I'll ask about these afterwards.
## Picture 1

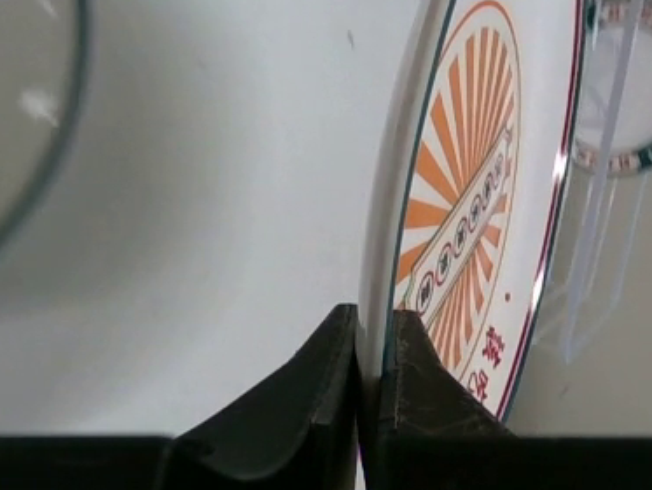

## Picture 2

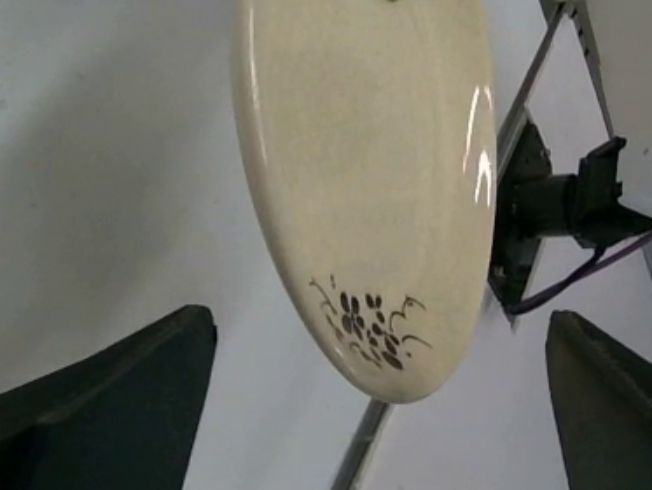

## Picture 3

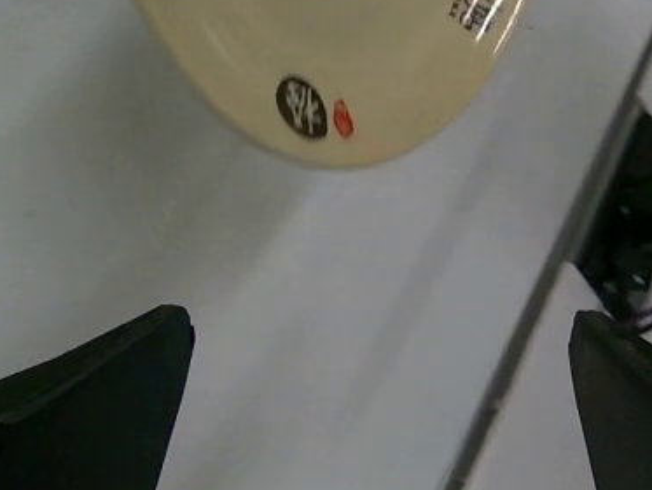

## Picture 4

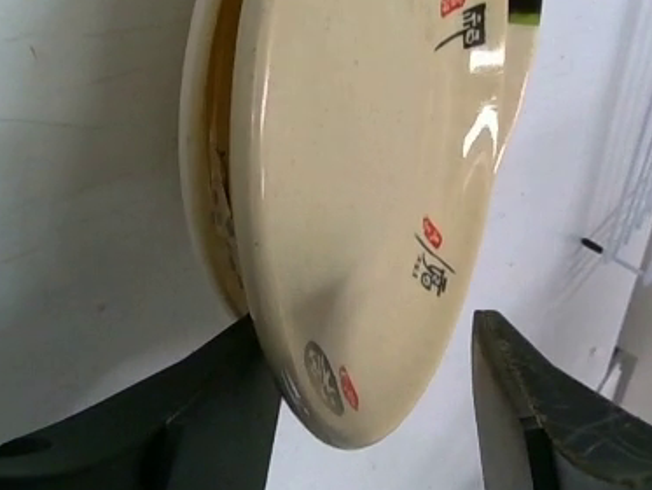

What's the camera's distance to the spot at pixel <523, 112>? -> 29.4 centimetres
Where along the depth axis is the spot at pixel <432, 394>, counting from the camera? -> 32.4 centimetres
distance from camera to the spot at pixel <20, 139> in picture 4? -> 11.8 centimetres
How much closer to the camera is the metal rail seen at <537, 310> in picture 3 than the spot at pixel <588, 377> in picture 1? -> 47.8 centimetres
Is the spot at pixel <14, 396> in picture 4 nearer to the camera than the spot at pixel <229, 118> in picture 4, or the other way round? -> The spot at pixel <229, 118> in picture 4
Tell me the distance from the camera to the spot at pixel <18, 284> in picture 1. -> 26.2 centimetres
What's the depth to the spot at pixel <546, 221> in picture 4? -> 37.7 centimetres
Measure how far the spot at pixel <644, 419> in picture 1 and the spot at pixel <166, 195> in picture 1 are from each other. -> 89.6 centimetres
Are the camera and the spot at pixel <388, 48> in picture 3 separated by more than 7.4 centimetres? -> Yes
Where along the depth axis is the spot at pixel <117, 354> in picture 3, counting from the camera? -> 11.9 centimetres
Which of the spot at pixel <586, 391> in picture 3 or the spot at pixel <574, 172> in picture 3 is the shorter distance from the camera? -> The spot at pixel <586, 391> in picture 3
